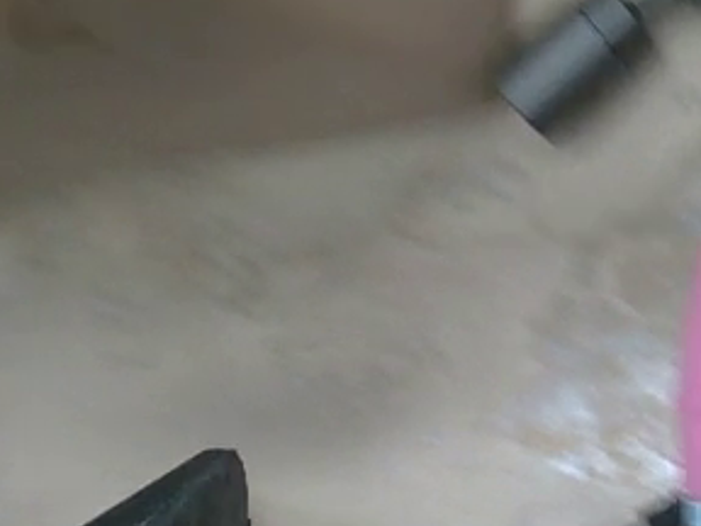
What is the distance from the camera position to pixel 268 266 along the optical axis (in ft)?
1.265

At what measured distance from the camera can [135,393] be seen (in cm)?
42.3

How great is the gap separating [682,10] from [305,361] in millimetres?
168

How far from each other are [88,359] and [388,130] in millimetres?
175

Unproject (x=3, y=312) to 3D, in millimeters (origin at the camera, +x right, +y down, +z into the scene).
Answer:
(-151, 23, 487)

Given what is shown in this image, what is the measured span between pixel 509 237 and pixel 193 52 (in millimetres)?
111

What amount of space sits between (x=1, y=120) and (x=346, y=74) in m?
0.116

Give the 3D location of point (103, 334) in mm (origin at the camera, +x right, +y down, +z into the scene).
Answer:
(-98, 30, 440)

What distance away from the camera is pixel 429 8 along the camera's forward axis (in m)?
0.289

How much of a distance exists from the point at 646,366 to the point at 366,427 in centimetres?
10.1

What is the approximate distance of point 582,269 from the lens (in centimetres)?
30.2

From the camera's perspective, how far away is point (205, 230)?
0.409 m

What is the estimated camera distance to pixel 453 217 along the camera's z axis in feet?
1.101

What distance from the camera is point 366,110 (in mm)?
318

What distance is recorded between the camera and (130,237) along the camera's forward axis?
0.438 m

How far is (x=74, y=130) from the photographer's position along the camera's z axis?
0.352m

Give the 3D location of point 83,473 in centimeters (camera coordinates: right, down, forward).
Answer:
(-10.6, 8.6, 43.6)

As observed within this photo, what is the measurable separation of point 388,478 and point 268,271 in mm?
91
